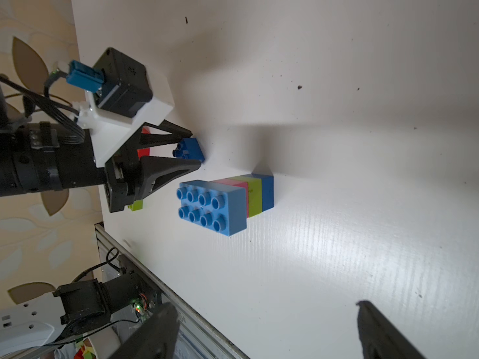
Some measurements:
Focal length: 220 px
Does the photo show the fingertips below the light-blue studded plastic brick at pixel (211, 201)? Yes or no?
yes
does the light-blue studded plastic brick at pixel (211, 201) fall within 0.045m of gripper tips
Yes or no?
no
